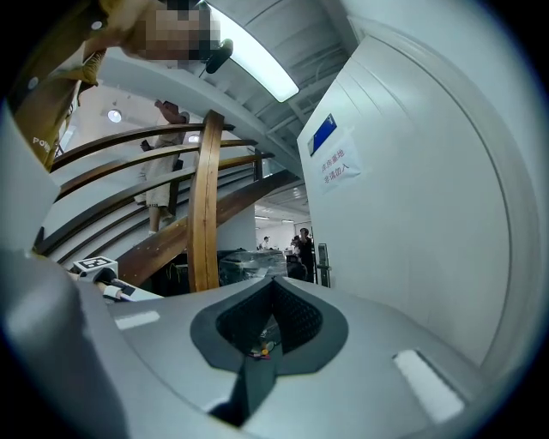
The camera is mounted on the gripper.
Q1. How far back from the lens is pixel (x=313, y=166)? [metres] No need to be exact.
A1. That's 0.79 m.

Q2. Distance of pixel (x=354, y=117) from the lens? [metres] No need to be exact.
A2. 0.43 m or so.

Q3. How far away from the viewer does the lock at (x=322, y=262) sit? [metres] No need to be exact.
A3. Around 0.72 m.

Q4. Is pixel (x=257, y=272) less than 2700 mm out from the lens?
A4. Yep

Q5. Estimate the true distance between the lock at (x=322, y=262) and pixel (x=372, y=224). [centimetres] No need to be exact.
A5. The distance is about 39 cm.

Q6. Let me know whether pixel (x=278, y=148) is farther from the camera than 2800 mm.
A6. Nope

